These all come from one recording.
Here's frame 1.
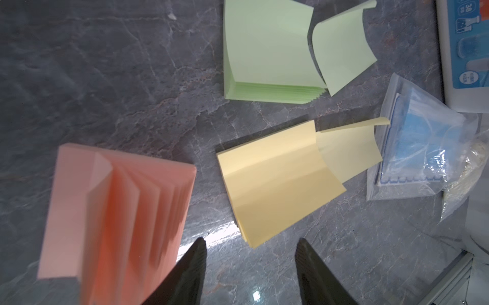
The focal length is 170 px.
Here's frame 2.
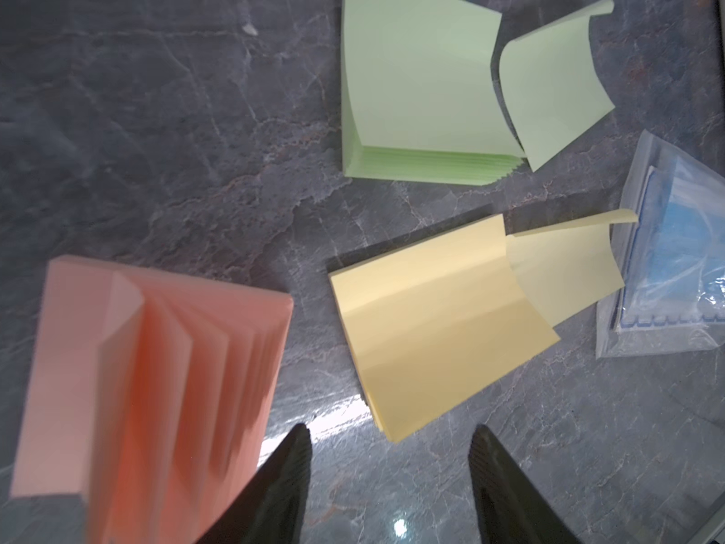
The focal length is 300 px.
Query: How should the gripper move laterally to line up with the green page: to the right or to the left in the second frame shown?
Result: right
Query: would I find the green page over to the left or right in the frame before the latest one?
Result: right
